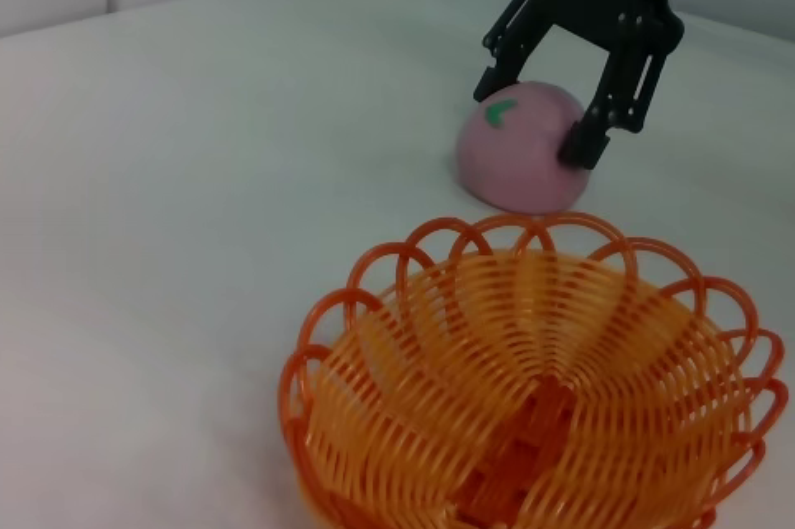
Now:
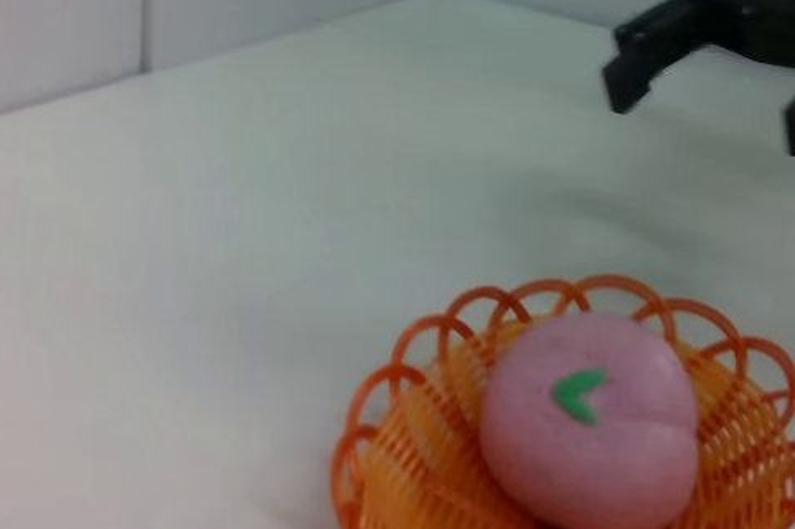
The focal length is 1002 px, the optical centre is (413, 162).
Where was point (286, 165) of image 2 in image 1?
[252, 103]
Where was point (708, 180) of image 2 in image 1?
[678, 135]
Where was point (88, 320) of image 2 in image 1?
[40, 243]
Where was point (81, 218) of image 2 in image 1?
[39, 144]
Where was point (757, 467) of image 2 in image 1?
[711, 402]
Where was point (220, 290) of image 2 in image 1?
[178, 220]
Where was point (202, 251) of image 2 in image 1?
[161, 181]
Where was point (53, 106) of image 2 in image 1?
[15, 35]
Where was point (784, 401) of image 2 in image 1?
[741, 339]
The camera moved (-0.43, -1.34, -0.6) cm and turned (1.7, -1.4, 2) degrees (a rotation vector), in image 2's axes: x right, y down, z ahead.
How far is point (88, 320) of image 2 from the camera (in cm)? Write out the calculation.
Same point in image 1: (40, 243)
Lens distortion: small
Without the rotation = (40, 243) rotated by (-1.7, 1.4, -2) degrees = (70, 285)
Disparity in y = 285 − 320 = -35 px
Pixels from centre = 285 − 162 = 123 px
Depth = (focal length × move down − pixels from centre × move ahead) / disparity = (1002 × (-1.34) − 123 × (-0.6)) / (-35) = (-1342.68 − (-73.8)) / (-35) = -1268.88 / (-35) = 36.3 cm
